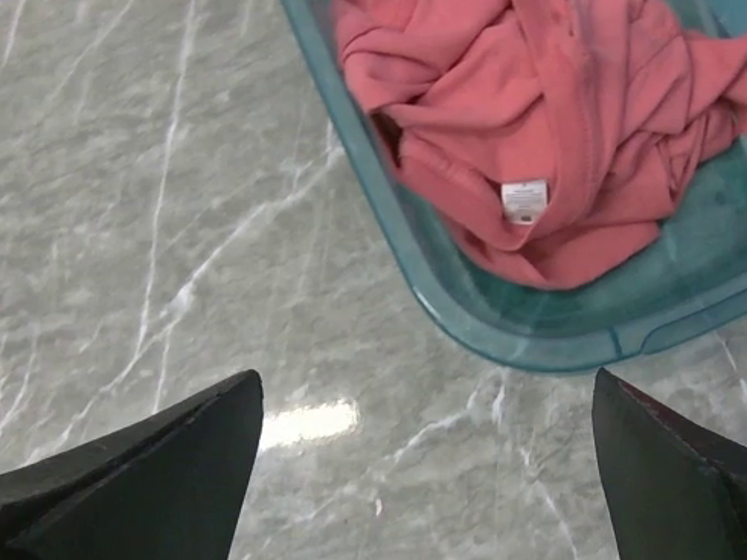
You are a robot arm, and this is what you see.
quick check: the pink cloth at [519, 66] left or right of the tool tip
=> right
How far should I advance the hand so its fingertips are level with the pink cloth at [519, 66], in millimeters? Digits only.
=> 222
